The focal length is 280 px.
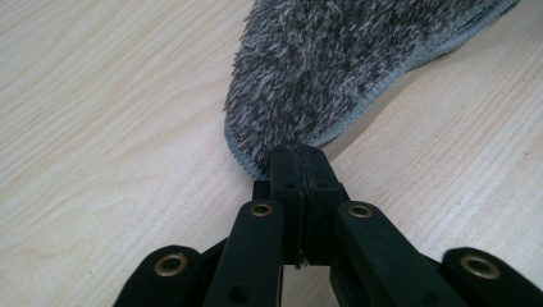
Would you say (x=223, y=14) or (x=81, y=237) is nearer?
(x=81, y=237)

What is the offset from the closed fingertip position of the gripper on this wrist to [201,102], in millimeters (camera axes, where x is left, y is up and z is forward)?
(45, 33, 26)

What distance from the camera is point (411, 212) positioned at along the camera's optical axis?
10.5cm

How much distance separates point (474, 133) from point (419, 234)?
0.162 ft

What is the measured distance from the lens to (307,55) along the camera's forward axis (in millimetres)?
100

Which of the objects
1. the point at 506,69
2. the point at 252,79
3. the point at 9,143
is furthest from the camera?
the point at 9,143

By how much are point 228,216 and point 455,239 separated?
0.280 ft

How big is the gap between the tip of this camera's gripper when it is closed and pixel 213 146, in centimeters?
4.1

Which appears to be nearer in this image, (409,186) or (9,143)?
(409,186)

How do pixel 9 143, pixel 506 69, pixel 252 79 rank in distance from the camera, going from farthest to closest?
pixel 9 143, pixel 506 69, pixel 252 79

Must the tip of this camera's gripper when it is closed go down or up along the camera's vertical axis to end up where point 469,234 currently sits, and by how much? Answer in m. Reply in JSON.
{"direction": "down", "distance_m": 0.022}

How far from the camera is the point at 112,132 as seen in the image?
0.459ft

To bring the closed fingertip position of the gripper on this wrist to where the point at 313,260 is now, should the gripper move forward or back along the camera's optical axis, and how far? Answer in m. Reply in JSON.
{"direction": "back", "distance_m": 0.037}

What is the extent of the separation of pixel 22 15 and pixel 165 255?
0.23 m

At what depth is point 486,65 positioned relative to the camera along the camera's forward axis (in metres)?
0.12

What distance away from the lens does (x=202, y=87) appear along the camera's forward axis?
5.64 inches

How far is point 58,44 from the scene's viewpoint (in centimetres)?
17.4

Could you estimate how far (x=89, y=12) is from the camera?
7.18 inches

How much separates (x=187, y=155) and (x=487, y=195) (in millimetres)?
123

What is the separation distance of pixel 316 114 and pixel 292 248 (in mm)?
50

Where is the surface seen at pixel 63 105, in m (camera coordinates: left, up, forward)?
(0.115, 0.027, 0.152)

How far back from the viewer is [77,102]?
0.496 ft

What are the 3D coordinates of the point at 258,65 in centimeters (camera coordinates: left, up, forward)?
(0.5, 3.2, 10.0)

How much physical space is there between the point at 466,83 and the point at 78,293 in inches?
7.33

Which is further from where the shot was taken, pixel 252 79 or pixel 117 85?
pixel 117 85

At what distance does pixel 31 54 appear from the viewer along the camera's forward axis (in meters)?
0.17

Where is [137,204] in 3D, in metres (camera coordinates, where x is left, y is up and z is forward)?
(0.059, -0.022, 0.122)
